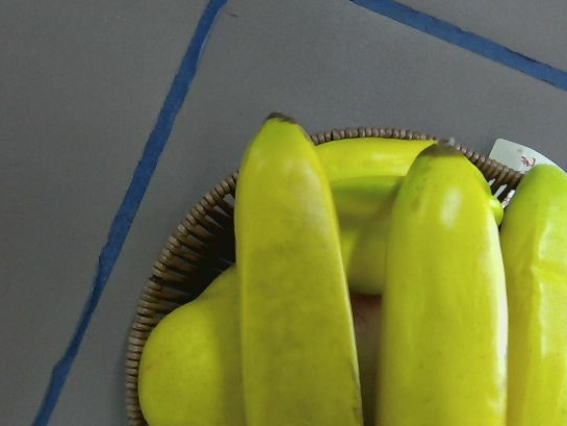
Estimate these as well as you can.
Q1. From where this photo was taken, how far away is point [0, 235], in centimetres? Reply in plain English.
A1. 26.2 centimeters from the camera.

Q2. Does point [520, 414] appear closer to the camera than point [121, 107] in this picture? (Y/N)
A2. Y.

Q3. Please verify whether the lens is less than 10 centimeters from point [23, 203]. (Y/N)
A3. N.

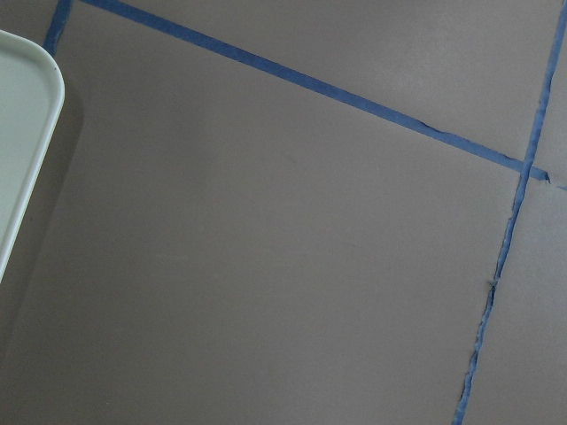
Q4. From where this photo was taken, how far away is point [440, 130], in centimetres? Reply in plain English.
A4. 35.6 centimeters from the camera.

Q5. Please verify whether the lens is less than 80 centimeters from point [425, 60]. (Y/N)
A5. Y.

